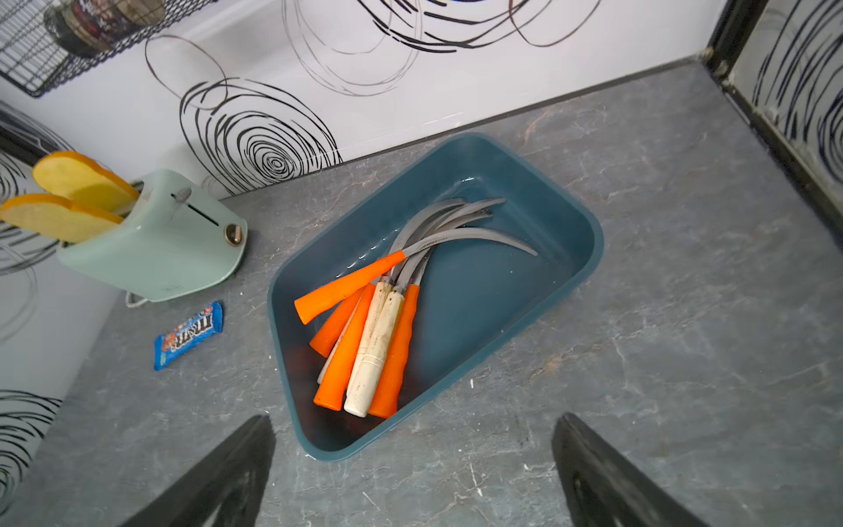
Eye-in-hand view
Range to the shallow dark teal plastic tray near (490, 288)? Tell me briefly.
I'd say 0.355 meters.
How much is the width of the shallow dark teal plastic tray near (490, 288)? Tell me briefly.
0.346 meters
